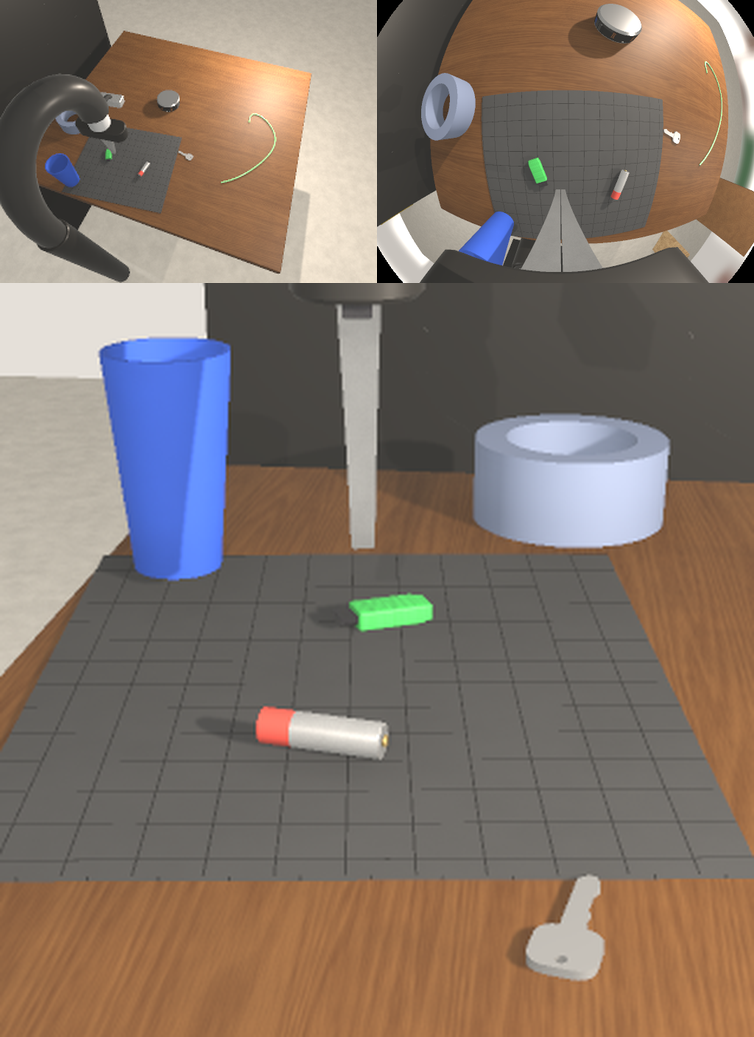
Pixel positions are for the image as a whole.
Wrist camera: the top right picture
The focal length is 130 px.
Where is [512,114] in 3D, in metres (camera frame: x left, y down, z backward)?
(0.082, -0.042, -0.191)

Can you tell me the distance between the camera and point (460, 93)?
14.7 cm

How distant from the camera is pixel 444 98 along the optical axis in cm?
17.9

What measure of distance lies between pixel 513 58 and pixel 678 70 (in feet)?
1.102

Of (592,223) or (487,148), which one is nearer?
(487,148)

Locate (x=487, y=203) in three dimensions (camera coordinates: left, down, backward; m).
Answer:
(0.150, 0.120, -0.209)

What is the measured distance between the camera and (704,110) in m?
0.202

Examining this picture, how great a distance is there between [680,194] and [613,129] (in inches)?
10.01

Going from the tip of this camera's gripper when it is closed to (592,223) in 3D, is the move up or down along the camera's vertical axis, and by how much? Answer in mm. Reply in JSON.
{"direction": "down", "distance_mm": 94}

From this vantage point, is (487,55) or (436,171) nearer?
(487,55)

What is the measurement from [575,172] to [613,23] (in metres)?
0.253

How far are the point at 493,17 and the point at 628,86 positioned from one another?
1.016 ft

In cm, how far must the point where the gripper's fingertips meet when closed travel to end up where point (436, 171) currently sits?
29.3

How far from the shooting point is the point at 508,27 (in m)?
0.173

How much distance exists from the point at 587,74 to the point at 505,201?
0.839ft

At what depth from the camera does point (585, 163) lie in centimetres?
20.3

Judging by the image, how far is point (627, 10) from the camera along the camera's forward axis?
142 mm

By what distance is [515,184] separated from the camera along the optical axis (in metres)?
0.204

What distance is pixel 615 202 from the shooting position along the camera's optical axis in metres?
0.213

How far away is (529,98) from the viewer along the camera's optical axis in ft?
0.622

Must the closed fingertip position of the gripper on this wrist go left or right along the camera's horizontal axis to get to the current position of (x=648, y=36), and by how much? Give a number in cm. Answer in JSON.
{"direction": "right", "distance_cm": 18.0}

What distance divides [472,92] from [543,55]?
136 millimetres

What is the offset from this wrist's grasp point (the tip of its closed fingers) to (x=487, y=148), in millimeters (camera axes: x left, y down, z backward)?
(122, -50, -42)

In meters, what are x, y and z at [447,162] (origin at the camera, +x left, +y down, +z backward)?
(0.241, 0.043, -0.198)
